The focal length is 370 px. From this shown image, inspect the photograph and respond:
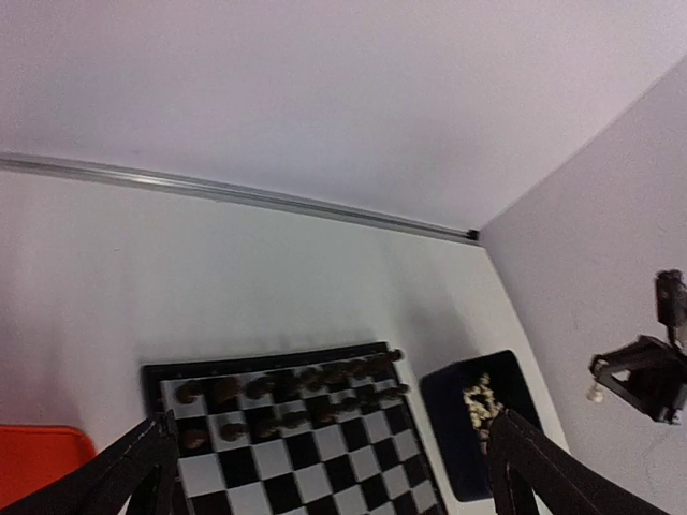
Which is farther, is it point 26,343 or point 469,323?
point 469,323

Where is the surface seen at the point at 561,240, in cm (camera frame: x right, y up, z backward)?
(49.8, 2.3, -69.0)

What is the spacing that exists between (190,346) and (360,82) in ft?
1.101

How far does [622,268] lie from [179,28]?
821 millimetres

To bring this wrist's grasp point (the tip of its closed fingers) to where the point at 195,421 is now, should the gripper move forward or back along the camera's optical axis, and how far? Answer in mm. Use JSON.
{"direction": "forward", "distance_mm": 164}

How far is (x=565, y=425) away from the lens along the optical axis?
2.023 feet

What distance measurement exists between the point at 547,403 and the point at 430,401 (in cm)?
39.2

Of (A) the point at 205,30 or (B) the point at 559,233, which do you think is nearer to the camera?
(A) the point at 205,30

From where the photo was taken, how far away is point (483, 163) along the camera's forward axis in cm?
61.0

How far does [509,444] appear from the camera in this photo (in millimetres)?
81

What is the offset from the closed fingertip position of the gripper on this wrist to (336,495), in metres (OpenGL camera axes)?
(0.003, -0.169, -0.189)

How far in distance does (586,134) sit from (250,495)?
0.838 metres

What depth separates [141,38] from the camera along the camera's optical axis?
0.264 metres

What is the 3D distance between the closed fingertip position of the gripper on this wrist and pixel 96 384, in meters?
0.243

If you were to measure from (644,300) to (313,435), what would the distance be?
0.672 m

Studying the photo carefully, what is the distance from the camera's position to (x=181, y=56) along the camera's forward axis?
0.297 metres

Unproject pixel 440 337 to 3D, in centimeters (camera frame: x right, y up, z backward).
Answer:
(16.2, -13.0, -52.7)

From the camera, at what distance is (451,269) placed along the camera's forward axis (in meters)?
0.655

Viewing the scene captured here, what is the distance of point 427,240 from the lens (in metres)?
0.663

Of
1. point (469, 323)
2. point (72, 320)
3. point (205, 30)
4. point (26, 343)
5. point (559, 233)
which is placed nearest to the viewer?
point (26, 343)

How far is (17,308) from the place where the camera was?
0.731 feet

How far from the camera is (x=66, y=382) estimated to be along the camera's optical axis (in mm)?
221

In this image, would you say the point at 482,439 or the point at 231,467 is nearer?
the point at 231,467

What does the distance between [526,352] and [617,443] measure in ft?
0.990

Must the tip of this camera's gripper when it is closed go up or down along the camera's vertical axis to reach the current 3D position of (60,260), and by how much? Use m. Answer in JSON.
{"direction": "up", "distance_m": 0.045}

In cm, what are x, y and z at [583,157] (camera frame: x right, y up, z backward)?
(54.8, 20.7, -65.4)

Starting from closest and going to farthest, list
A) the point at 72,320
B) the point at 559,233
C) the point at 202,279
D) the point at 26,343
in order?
the point at 26,343 → the point at 72,320 → the point at 202,279 → the point at 559,233
